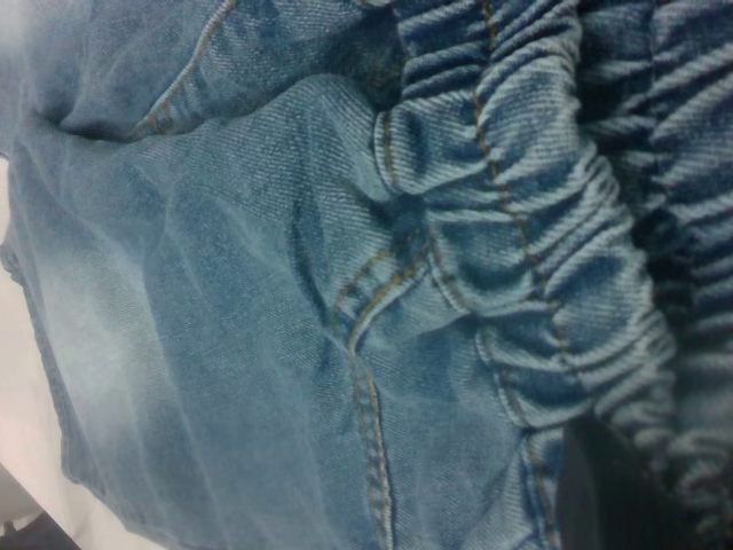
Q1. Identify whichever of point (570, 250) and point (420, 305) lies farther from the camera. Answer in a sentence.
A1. It would be point (420, 305).

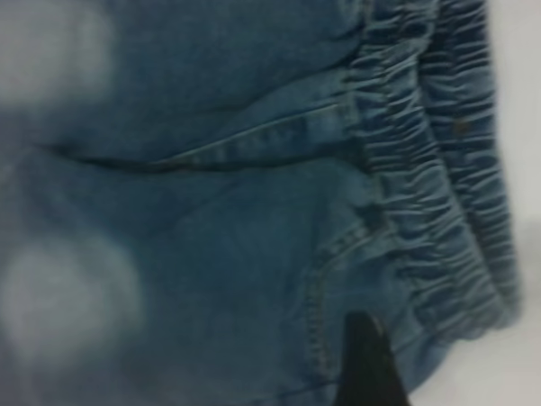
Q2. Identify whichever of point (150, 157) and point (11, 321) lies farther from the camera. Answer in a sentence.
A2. It would be point (11, 321).

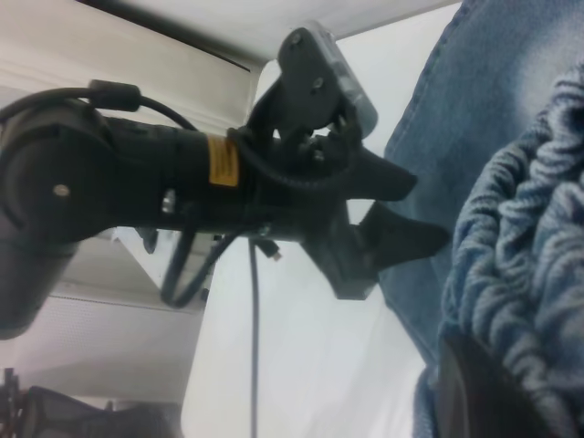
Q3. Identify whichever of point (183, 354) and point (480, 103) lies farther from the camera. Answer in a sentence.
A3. It would be point (183, 354).

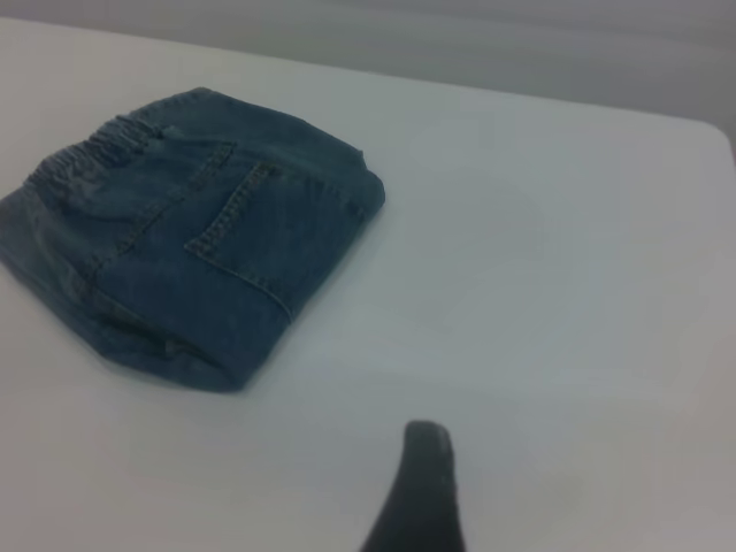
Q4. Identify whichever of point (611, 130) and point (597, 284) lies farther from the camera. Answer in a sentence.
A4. It would be point (611, 130).

